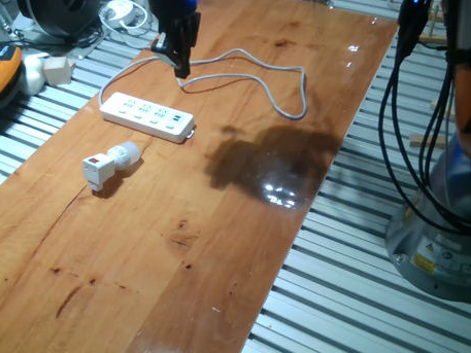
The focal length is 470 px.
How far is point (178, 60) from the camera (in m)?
0.794
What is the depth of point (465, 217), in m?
0.658
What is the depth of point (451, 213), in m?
0.668
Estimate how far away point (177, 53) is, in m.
0.785
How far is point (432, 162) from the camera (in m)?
0.709
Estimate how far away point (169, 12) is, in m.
0.717
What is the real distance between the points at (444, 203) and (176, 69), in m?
0.476
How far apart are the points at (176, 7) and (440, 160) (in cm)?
45.2
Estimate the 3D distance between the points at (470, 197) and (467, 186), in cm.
1.5
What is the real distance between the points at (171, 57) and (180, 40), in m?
0.031
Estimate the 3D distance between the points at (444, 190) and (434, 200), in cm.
2.1
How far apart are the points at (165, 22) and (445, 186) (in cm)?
48.3
